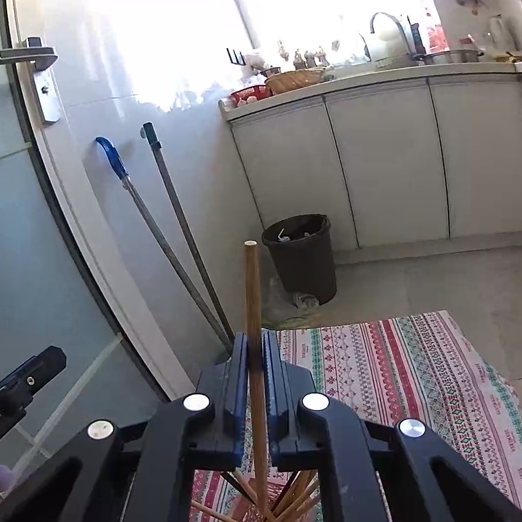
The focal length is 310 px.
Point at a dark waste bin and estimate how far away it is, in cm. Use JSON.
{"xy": [302, 256], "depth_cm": 105.4}
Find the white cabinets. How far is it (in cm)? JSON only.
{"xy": [387, 160], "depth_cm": 103.5}
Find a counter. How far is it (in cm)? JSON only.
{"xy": [462, 68], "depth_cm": 73.5}
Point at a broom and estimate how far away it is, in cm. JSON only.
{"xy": [151, 223], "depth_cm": 66.3}
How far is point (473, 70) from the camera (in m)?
0.719
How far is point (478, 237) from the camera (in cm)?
104.0
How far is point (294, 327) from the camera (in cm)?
106.8
